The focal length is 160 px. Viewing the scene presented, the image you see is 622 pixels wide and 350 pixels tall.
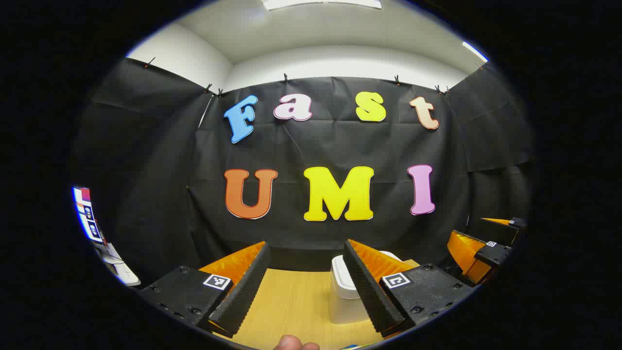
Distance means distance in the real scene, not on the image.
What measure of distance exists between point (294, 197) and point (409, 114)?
0.852m

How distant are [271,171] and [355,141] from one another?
0.439 meters

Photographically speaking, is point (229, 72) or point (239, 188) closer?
point (239, 188)

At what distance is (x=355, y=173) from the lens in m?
0.697

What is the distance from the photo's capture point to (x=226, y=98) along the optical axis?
76.4 cm

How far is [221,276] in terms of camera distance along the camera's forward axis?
6.2cm

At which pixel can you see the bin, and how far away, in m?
(343,284), 0.266 m

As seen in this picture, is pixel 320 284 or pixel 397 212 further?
pixel 397 212

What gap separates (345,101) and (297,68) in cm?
49.2

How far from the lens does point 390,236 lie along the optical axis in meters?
0.663

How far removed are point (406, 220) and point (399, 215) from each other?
0.182 ft

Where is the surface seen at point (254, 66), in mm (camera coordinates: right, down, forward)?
(-426, -1006, 864)

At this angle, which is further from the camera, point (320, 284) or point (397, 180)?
point (397, 180)

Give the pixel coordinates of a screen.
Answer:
(87, 214)

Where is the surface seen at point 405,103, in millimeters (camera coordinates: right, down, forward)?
(600, -526, 721)

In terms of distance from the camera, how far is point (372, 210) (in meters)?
0.681

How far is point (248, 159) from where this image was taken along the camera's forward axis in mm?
725

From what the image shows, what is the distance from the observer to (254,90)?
2.528 ft

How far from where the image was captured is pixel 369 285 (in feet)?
0.219
